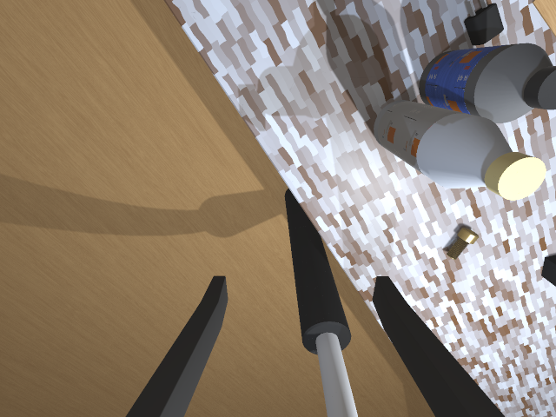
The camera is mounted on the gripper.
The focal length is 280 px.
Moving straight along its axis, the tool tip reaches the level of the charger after 9 inches.
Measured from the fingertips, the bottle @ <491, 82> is 10 inches away.
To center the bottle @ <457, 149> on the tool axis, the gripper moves 5 inches to the right and 2 inches up.
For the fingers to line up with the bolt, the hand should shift 11 inches to the right.
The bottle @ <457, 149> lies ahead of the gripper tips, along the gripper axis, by 4 inches.
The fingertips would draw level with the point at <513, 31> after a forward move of 10 inches.
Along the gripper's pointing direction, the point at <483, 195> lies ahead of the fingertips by 11 inches.
